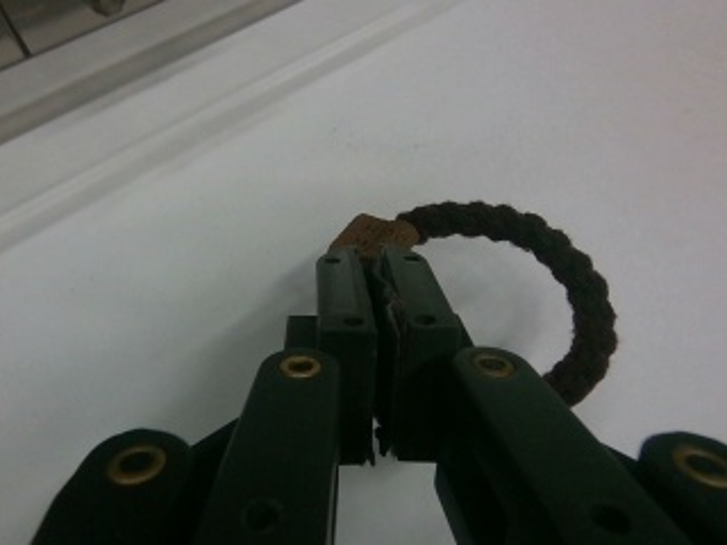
Depth estimate for the point at (17,344), please.
Answer: It's roughly 13.0 cm from the lens.
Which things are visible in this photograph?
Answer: A two-fingered gripper, a braided loop with a patch attached, and a pale surface with a raised edge are visible.
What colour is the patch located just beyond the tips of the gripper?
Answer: The patch is brown.
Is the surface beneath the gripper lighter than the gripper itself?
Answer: Yes, it is lighter.
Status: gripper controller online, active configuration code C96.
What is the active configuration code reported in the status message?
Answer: C96
